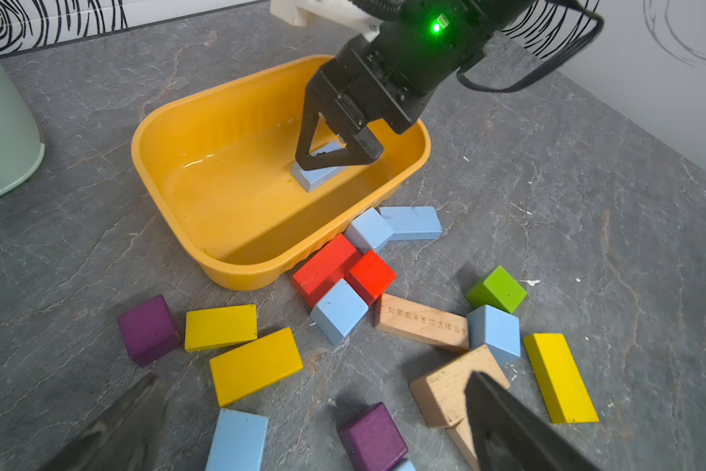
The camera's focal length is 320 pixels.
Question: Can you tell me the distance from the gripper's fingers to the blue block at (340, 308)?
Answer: Approximately 149 millimetres.

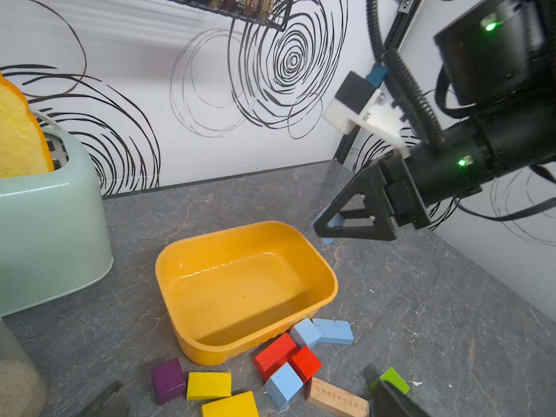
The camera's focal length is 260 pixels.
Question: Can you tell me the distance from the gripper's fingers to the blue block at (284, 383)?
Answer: Approximately 238 millimetres.

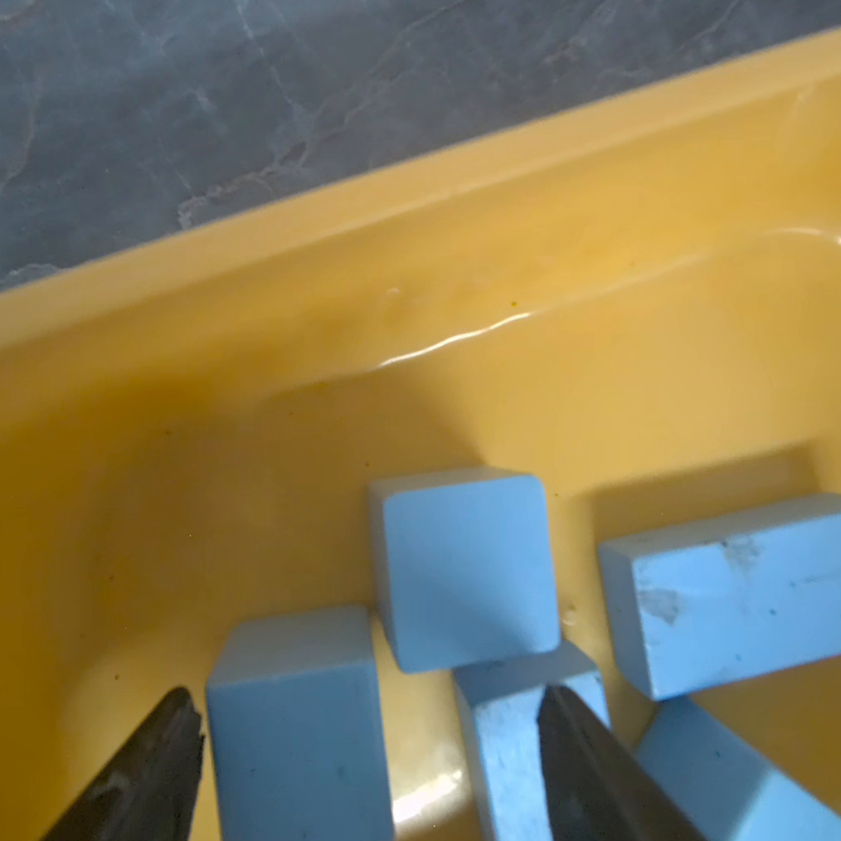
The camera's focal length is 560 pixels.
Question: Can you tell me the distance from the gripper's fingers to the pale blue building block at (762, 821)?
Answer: Approximately 77 millimetres.

